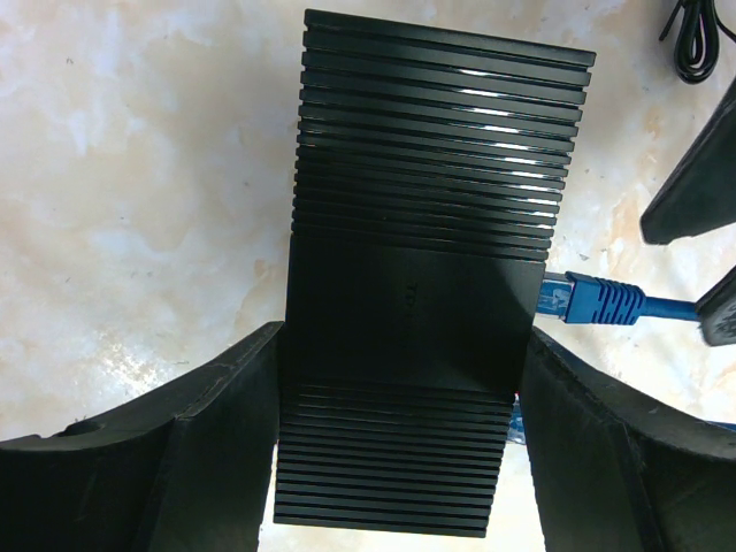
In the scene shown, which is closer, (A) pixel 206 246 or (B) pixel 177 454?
(B) pixel 177 454

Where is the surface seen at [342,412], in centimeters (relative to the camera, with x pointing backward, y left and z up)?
(-13.8, 0.7, -3.8)

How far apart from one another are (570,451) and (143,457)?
7.9cm

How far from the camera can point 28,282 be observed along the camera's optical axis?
0.629 feet

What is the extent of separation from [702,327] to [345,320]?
3.69 inches

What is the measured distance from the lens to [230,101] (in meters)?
0.193

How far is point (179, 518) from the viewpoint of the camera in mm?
79

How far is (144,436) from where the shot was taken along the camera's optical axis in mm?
70

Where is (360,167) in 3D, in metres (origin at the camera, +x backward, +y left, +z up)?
(-0.115, 0.002, 0.025)

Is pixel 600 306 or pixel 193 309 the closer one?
pixel 600 306

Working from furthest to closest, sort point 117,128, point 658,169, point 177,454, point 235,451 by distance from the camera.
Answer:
1. point 658,169
2. point 117,128
3. point 235,451
4. point 177,454

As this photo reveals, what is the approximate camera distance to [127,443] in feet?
0.215

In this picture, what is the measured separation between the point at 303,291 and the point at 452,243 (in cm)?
3.9

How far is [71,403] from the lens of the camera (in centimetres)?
20.2

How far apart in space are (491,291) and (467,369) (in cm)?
2.3

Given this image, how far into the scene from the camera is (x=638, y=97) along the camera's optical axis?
0.731ft

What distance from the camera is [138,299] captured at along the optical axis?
0.200m

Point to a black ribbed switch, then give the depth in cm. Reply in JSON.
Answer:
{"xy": [432, 173], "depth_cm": 11.5}
